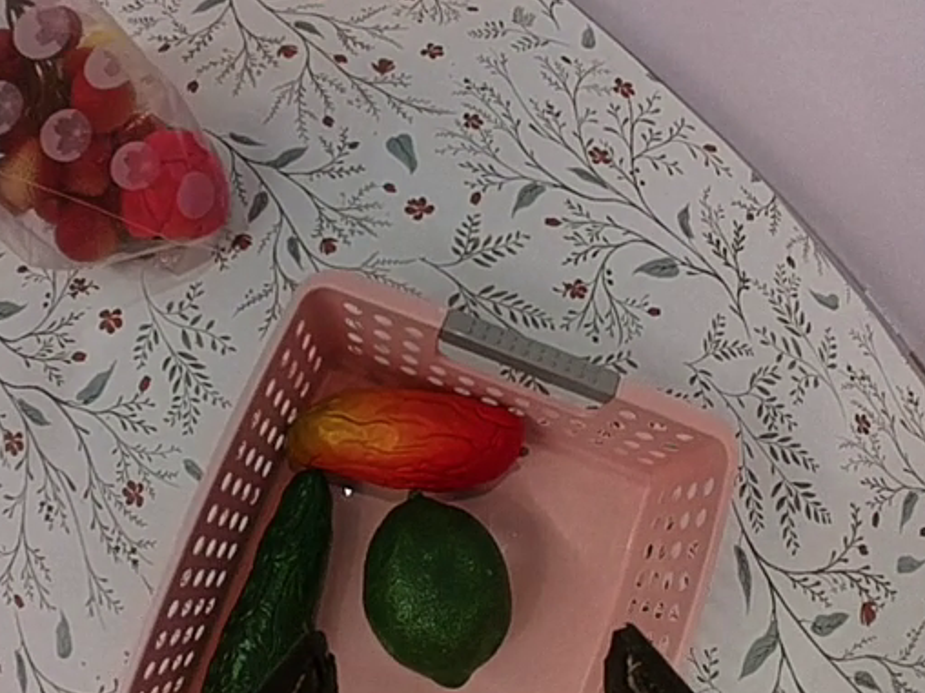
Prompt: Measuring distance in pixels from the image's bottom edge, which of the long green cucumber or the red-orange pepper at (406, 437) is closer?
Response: the long green cucumber

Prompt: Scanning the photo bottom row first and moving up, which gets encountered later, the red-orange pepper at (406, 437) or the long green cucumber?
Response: the red-orange pepper

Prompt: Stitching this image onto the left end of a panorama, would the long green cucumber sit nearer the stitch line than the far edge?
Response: no

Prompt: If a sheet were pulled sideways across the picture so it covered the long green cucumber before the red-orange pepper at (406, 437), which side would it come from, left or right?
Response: left

